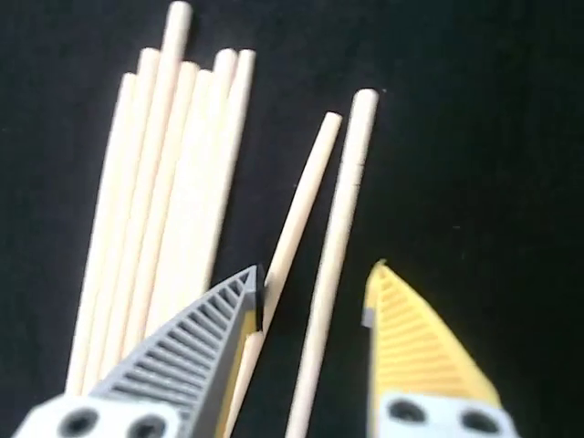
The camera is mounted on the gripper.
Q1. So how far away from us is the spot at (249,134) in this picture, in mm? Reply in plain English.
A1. The range from the camera to the spot at (249,134) is 134 millimetres.

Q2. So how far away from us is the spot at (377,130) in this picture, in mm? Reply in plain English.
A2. The range from the camera to the spot at (377,130) is 125 millimetres.

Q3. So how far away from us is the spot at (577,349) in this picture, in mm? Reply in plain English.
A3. The range from the camera to the spot at (577,349) is 120 millimetres.

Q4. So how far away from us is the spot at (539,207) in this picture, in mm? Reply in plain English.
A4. The range from the camera to the spot at (539,207) is 119 millimetres.

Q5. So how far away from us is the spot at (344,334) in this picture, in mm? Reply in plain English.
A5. The range from the camera to the spot at (344,334) is 135 millimetres.

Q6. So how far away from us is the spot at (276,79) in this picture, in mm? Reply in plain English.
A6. The range from the camera to the spot at (276,79) is 130 millimetres.

